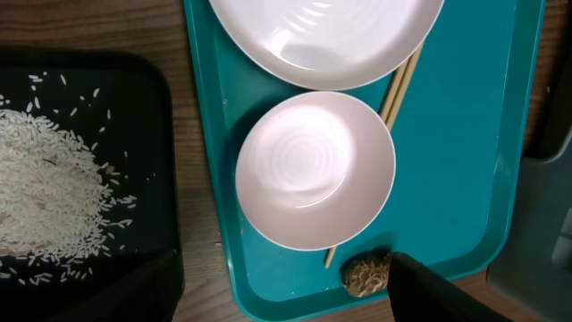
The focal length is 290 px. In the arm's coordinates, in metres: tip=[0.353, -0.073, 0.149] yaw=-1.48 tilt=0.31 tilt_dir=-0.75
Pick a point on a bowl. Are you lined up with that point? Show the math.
Bowl: at (316, 161)
Going straight down, the gripper lands at: (245, 166)
Offset right in the picture ≈ 0.062 m
Offset up in the picture ≈ -0.004 m
Picture right, in the arm's axes = (cos(yaw), sin(yaw)) = (cos(-1.48), sin(-1.48)) = (0.091, -0.996)
Picture up, in the arm's axes = (-sin(yaw), cos(yaw)) = (0.996, 0.091)
Move = offset right × picture right + offset up × picture up = 0.062 × (0.091, -0.996) + (-0.004) × (0.996, 0.091) = (0.002, -0.062) m
Goal = tip + move = (0.353, -0.073) + (0.002, -0.062) = (0.355, -0.135) m
Length of the move = √(0.002² + (-0.062)²) = 0.062 m
Lined up (within 0.02 m)? 0.062 ≥ 0.02, so no
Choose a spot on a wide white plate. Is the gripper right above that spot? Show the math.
Wide white plate: at (331, 44)
Going straight down, the gripper lands at: (245, 166)
Offset right in the picture ≈ 0.070 m
Offset up in the picture ≈ 0.090 m
Picture right, in the arm's axes = (cos(yaw), sin(yaw)) = (cos(-1.48), sin(-1.48)) = (0.091, -0.996)
Picture up, in the arm's axes = (-sin(yaw), cos(yaw)) = (0.996, 0.091)
Move = offset right × picture right + offset up × picture up = 0.070 × (0.091, -0.996) + 0.090 × (0.996, 0.091) = (0.096, -0.062) m
Goal = tip + move = (0.353, -0.073) + (0.096, -0.062) = (0.449, -0.135) m
Length of the move = √(0.096² + (-0.062)²) = 0.114 m
Lined up (within 0.02 m)? 0.114 ≥ 0.02, so no
